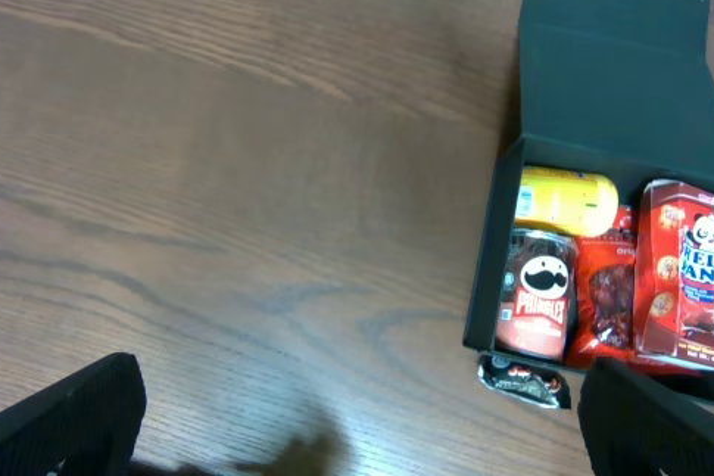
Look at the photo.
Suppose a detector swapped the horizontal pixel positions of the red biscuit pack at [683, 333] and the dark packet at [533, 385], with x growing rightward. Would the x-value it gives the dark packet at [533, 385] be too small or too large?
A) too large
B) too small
A
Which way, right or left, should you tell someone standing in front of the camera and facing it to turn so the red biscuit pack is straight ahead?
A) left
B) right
A
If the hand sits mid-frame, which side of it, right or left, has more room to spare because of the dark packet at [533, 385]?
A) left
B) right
A
